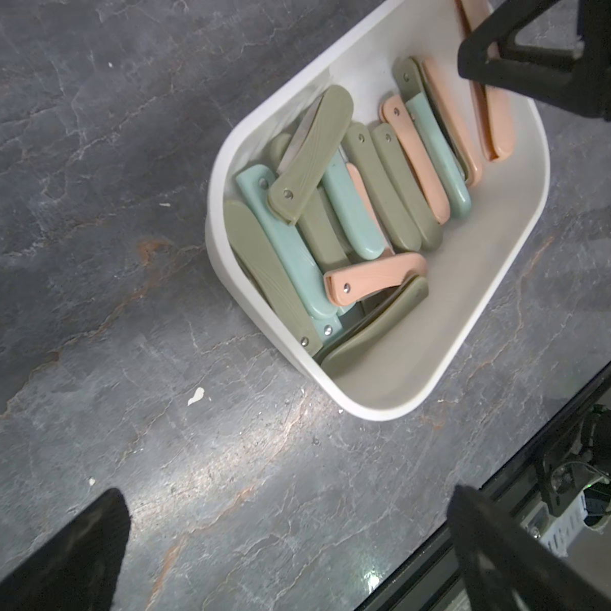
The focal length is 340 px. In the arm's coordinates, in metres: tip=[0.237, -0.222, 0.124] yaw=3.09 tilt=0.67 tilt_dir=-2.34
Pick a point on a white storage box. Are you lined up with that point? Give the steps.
White storage box: at (502, 196)
Going straight down, the gripper lands at: (193, 405)
Error right in the image ~ 0.233 m
Error up in the image ~ 0.137 m
Image right, in the arm's axes = (cos(yaw), sin(yaw)) = (cos(3.09), sin(3.09)) = (-0.999, 0.052)
Image up, in the arm's axes = (-sin(yaw), cos(yaw)) = (-0.052, -0.999)
Move = error right * image right + error up * image up = 0.233 * (-0.999, 0.052) + 0.137 * (-0.052, -0.999) = (-0.240, -0.125) m
New position = tip + move = (0.237, -0.222) + (-0.240, -0.125) = (-0.003, -0.347) m
Length of the move = sqrt((-0.240)**2 + (-0.125)**2) = 0.271 m
Lined up (within 0.02 m)? 0.271 >= 0.02, so no
